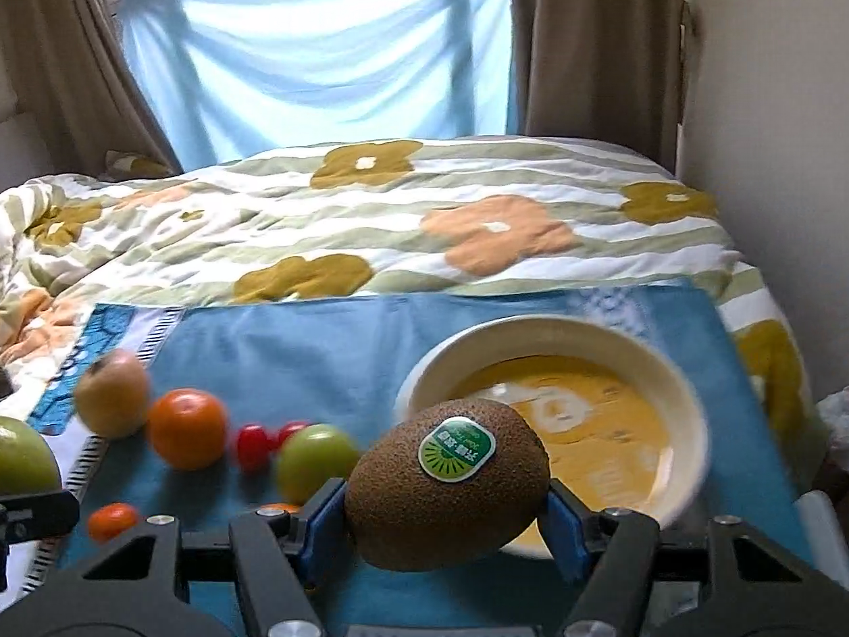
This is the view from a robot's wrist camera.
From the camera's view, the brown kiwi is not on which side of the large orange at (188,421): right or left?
Left
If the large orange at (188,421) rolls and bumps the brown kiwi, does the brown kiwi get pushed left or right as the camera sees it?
Right
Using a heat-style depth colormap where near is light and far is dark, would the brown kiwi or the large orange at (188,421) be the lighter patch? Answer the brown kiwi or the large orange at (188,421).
The brown kiwi
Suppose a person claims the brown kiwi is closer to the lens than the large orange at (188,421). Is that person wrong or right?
Right
